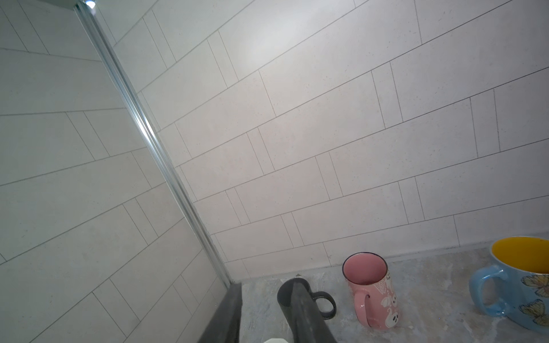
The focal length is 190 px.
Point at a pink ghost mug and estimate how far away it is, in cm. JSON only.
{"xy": [367, 275], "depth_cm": 43.0}
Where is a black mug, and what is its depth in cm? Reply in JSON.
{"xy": [284, 291], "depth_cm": 47.0}
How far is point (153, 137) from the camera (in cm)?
61.9
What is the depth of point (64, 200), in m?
0.400
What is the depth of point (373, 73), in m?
0.433
